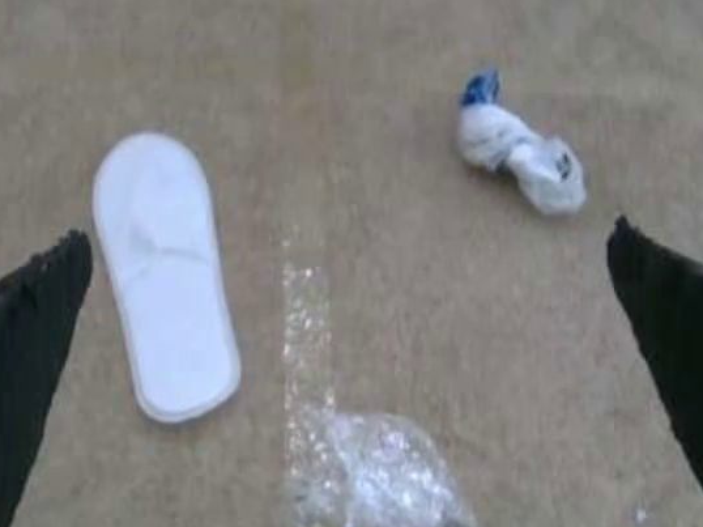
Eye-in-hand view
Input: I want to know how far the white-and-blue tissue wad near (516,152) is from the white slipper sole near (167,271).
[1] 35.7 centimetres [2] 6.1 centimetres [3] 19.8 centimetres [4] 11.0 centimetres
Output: [1] 35.7 centimetres
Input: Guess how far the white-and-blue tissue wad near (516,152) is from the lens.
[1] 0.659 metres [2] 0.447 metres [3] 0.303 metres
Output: [1] 0.659 metres
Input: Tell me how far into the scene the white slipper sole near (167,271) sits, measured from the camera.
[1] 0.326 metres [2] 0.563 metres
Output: [2] 0.563 metres
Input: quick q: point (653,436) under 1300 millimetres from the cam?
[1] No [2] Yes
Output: [2] Yes
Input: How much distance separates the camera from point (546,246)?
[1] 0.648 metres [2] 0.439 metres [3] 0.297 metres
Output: [1] 0.648 metres
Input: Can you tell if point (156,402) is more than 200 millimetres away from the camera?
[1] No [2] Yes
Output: [2] Yes
